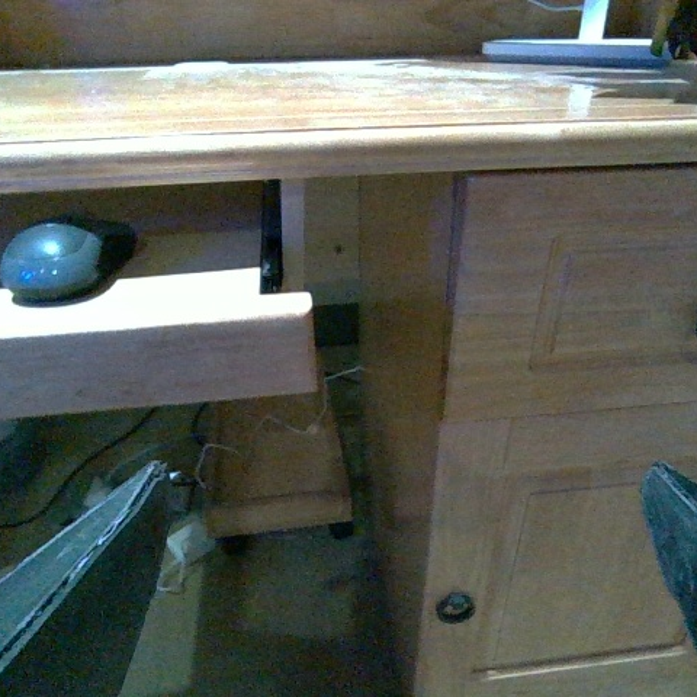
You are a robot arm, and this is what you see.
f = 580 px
<question>Does the mouse at column 58, row 260 surpass 10 centimetres in width?
Options: No | Yes</question>
<answer>No</answer>
<question>Please tell me the depth of the mouse at column 58, row 260 as seen from the camera.
Options: 30.0 centimetres | 65.5 centimetres</question>
<answer>30.0 centimetres</answer>
